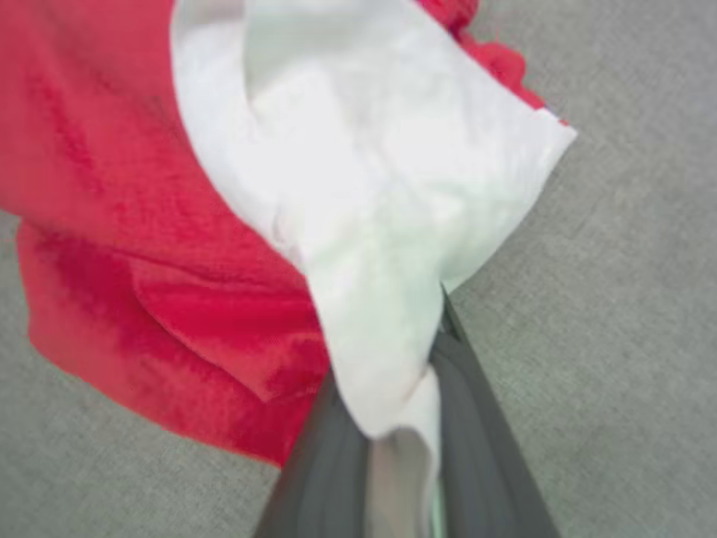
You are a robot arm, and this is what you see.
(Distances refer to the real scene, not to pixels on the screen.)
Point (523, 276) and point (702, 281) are 8.3 cm apart.
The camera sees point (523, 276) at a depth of 13.4 cm.
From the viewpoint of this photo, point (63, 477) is 13.5 cm away.
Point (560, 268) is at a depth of 13.5 cm.
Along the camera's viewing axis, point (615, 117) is 14.2 cm out.
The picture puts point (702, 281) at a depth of 13.7 cm.
